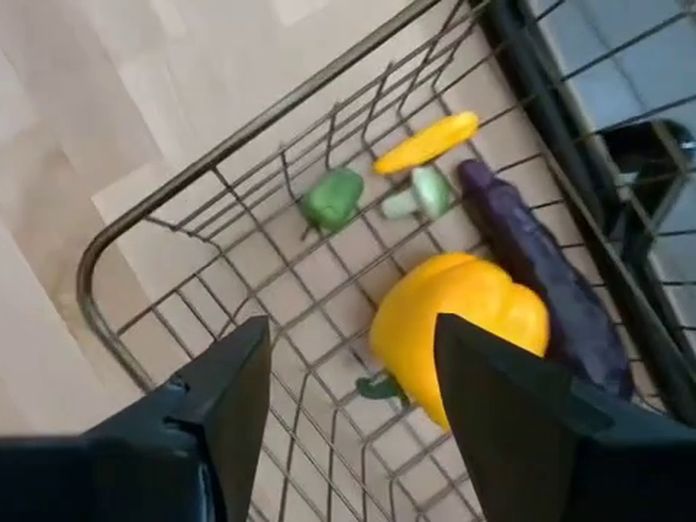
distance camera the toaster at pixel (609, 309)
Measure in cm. No toaster in this image.
Is a long purple eggplant in the frame? Write 1 for yes and 0 for no. 1
Checking: how far is the surface at (400, 145) from the surface at (685, 77) in cm? 17.6
